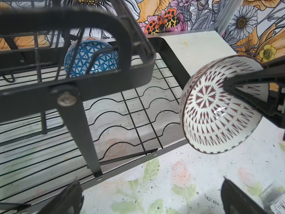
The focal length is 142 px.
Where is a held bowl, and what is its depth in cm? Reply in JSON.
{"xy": [213, 117], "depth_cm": 21.7}
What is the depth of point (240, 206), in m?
0.077
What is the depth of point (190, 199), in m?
0.280
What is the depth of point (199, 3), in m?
0.552
